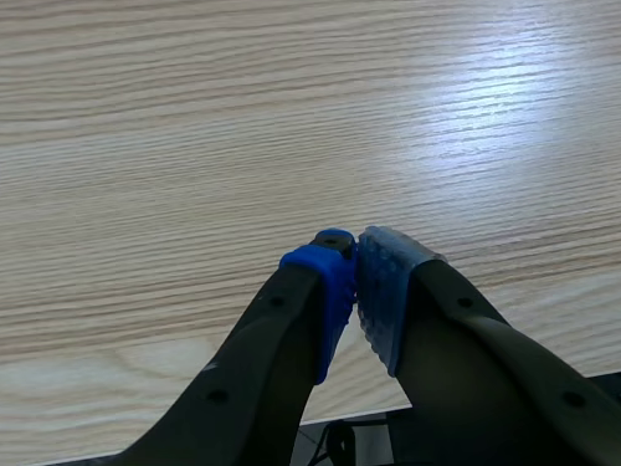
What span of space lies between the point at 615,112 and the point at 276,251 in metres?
0.149

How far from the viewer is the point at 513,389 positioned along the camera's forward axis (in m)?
0.070

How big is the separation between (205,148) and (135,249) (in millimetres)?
48

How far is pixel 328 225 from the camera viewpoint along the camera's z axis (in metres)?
0.187

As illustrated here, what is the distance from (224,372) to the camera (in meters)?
0.072

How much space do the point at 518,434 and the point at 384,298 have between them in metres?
0.046

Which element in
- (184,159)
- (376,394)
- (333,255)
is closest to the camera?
(333,255)

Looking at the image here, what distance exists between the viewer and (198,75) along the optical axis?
0.206 m

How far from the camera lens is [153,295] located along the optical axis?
0.182 m

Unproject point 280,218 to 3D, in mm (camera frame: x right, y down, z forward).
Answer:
(-12, -6, 188)

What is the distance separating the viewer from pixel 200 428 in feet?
0.204

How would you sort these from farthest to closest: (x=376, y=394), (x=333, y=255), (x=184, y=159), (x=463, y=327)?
(x=184, y=159) → (x=376, y=394) → (x=333, y=255) → (x=463, y=327)

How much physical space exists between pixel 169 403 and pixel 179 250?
5.5 centimetres

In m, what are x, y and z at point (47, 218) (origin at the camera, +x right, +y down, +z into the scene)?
(-0.103, -0.006, 0.191)

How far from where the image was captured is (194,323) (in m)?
0.179

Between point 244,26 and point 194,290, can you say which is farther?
point 244,26

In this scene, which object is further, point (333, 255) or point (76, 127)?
point (76, 127)

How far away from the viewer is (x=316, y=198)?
190 mm

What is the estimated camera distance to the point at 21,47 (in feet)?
0.697

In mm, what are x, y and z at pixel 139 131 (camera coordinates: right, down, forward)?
(-70, -42, 200)

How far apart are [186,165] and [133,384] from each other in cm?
8.4

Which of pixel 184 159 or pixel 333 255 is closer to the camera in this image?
pixel 333 255

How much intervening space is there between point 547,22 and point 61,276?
0.225 meters
